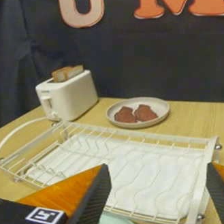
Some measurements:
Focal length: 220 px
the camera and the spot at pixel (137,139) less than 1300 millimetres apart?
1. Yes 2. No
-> 1.
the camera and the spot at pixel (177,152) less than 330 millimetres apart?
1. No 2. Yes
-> 1.
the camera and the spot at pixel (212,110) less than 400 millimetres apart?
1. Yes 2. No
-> 2.
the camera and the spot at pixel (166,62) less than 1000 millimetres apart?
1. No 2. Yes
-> 2.
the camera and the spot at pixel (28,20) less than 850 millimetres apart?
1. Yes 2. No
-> 2.
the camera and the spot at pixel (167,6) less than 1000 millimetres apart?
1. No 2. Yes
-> 2.
